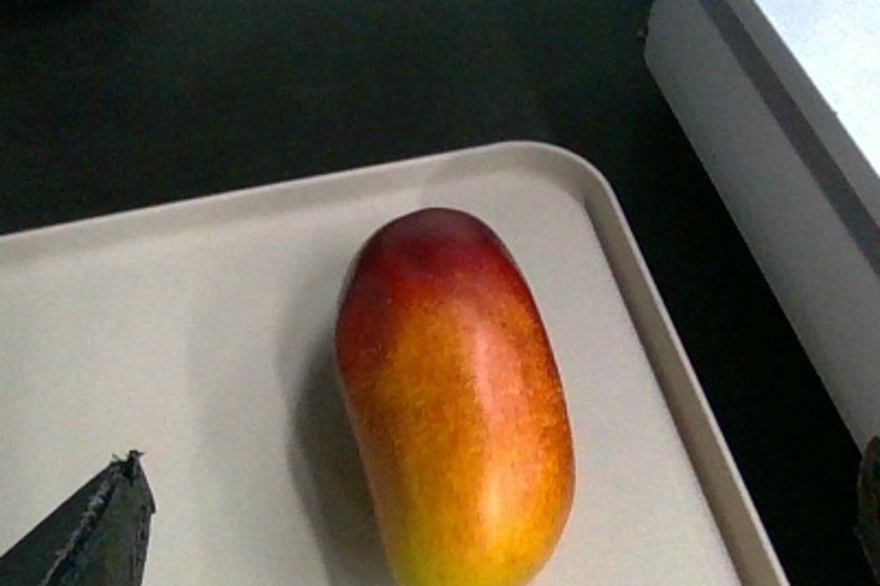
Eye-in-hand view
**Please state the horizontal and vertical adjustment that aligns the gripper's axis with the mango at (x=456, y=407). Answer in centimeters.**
0.1 cm right, then 7.0 cm down.

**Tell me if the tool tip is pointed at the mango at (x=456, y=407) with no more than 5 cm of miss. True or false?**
False.

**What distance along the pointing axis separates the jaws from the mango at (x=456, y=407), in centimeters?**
9.5 cm.

